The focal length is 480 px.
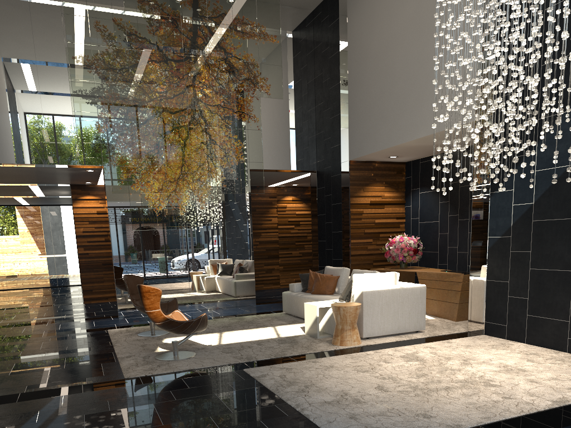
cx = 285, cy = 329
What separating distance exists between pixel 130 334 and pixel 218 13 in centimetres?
570

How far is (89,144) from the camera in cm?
778

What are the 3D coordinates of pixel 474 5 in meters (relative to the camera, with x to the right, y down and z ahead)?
(2.38, -4.09, 6.07)

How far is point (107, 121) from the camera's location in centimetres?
784

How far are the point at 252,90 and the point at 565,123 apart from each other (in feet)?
17.9

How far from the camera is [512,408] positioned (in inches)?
148

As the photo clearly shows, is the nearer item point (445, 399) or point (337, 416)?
point (337, 416)

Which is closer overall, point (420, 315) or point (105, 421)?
point (105, 421)

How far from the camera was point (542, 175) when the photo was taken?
5.44 metres

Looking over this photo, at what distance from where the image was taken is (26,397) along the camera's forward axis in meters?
4.50

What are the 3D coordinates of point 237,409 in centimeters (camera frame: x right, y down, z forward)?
(-40, 66, 399)

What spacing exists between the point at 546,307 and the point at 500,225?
1.20m

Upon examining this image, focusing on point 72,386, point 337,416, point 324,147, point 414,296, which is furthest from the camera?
point 324,147

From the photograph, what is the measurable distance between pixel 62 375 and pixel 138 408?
1652 millimetres

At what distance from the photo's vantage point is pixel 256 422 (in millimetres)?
3691

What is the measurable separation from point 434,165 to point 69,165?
6585mm

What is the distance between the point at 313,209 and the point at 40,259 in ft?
35.7

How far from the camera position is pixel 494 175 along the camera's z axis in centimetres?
453

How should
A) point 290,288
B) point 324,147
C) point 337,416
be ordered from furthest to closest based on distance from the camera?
point 324,147
point 290,288
point 337,416

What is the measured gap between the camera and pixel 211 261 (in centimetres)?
980

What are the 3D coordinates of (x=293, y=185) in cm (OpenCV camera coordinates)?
(20, -391, 1304)

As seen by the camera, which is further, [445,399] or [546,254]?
[546,254]

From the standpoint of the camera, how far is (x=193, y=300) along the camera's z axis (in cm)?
977
